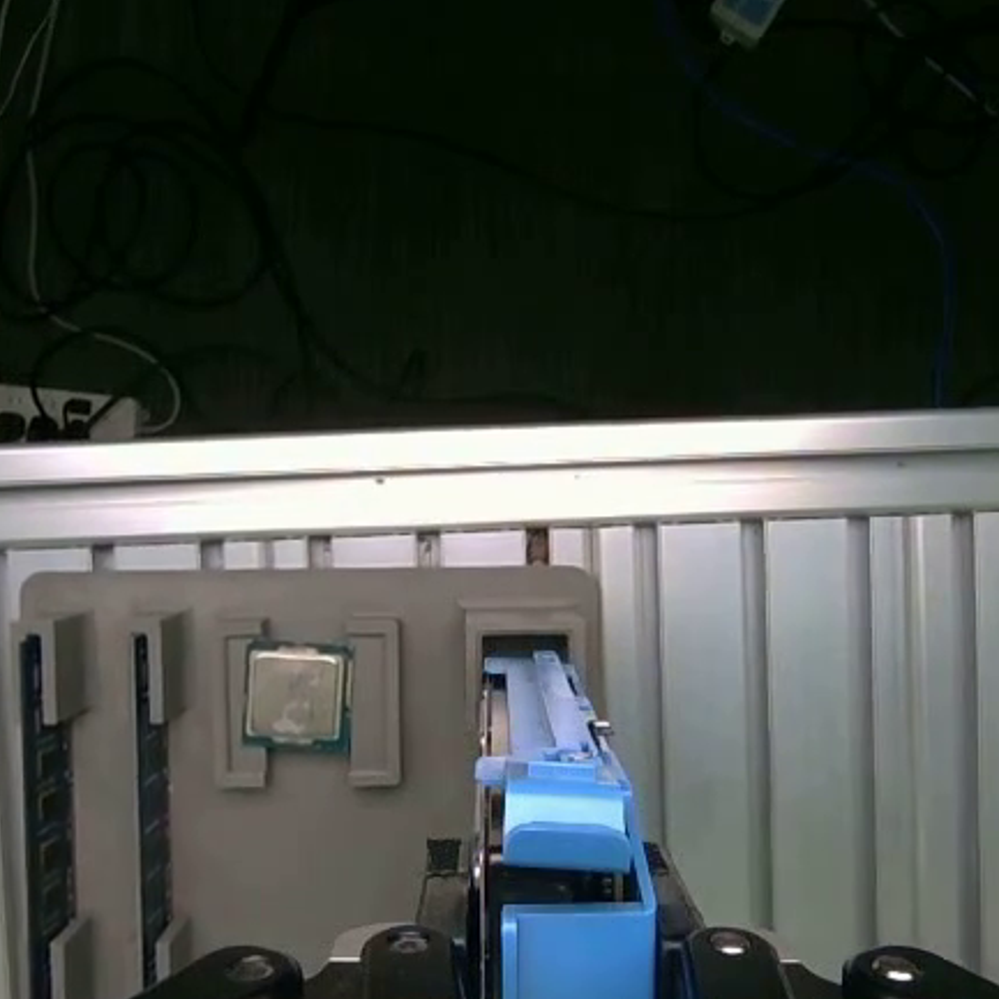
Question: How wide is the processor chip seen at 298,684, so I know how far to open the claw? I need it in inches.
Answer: Around 1.4 inches

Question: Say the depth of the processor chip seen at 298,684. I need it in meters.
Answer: Around 0.315 meters

